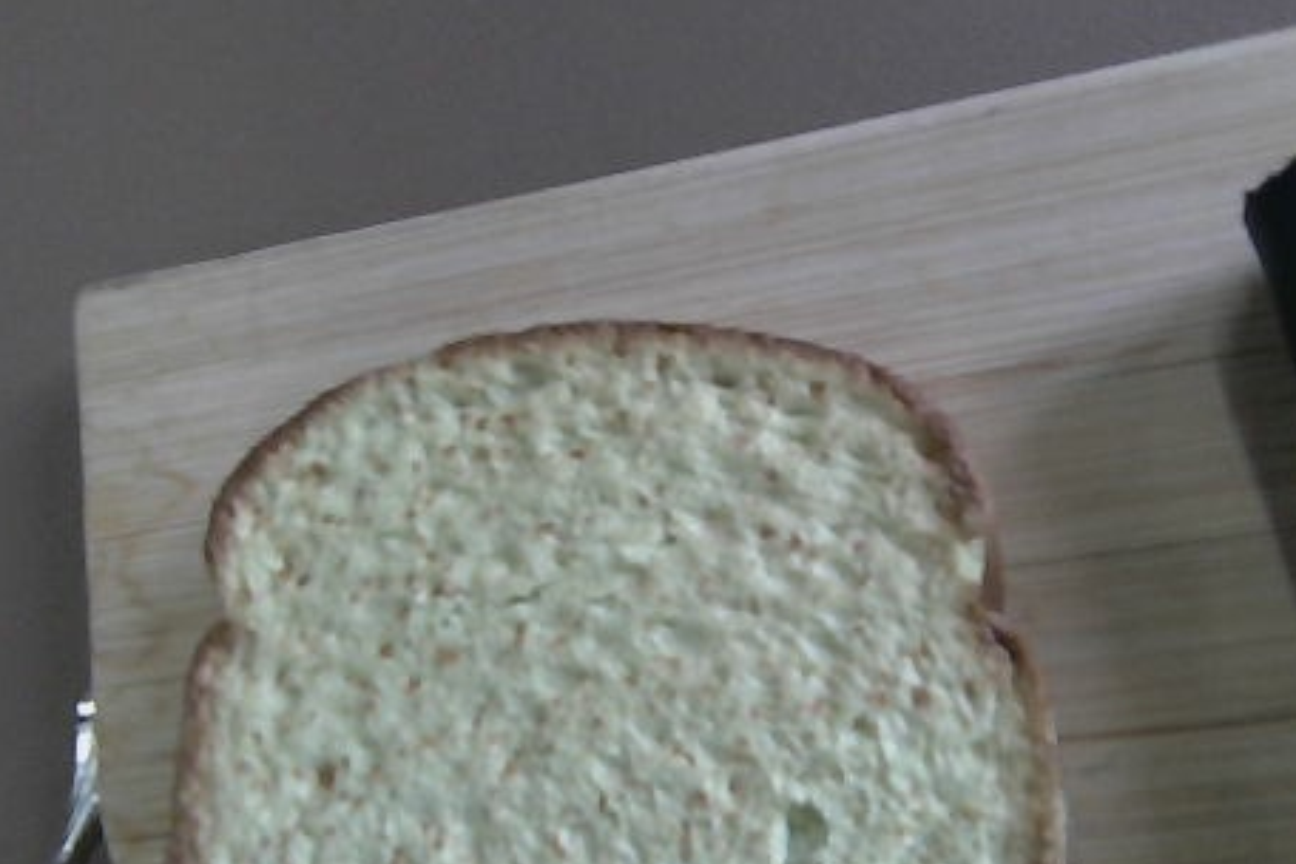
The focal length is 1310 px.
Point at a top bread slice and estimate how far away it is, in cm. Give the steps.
Position in the image: (615, 859)
Edge pixels: (180, 784), (1053, 784)
Size in the image = 1053 - 180 = 873 px
Actual size: about 10.8 cm
Distance = focal length * actual size / size in the image = 1310 * 10.8 / 873 = 16.2 cm
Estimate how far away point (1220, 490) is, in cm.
16.1
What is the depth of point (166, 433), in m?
0.199
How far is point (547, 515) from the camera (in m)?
0.161
